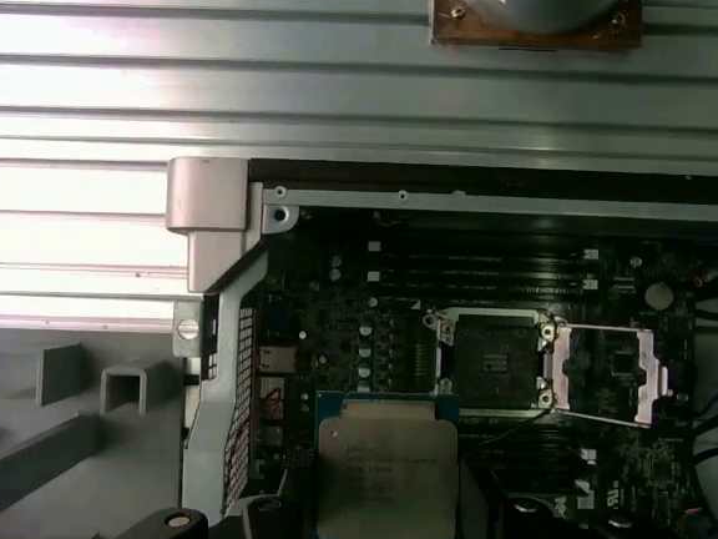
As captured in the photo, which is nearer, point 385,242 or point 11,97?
point 385,242

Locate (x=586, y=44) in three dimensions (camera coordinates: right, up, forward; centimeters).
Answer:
(17.0, 16.8, 36.9)

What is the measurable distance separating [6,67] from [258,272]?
1.050 ft

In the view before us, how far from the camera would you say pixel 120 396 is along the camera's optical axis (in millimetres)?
337

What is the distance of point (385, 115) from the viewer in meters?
0.377

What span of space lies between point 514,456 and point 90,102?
1.337 feet

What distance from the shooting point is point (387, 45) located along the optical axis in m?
0.379

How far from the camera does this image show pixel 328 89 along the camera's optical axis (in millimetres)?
377

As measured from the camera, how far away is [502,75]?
378 mm

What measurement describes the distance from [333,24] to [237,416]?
300 millimetres

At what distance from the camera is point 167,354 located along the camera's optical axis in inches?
14.33

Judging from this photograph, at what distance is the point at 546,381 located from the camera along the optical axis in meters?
0.342

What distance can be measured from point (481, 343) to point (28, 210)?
0.353 metres

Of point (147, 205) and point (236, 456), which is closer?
point (236, 456)

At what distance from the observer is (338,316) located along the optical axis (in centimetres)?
34.8

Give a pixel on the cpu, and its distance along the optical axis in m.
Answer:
(387, 475), 0.149 m

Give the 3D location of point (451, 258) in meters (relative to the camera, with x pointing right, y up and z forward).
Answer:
(0.065, 0.007, 0.349)
